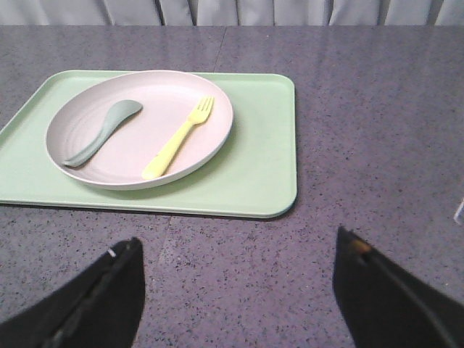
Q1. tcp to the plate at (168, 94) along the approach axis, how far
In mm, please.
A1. 416 millimetres or so.

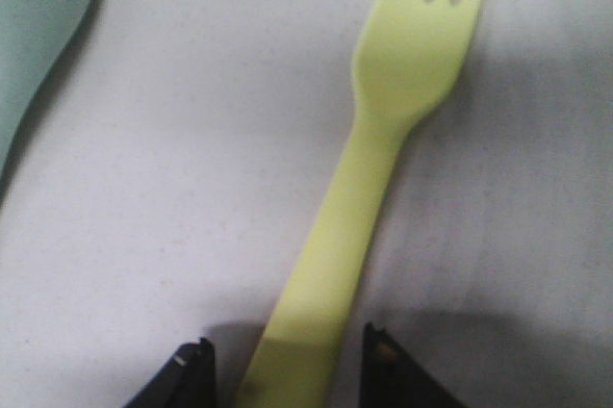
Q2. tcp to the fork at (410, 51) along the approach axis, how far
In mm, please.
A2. 34 millimetres or so.

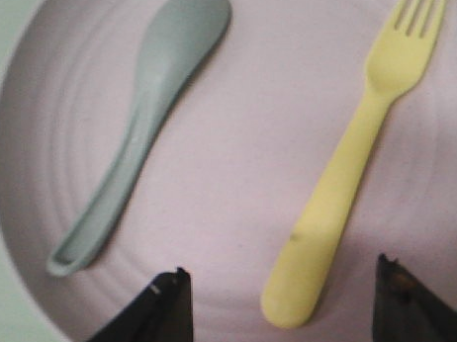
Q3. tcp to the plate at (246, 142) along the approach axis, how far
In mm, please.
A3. 116 millimetres or so.

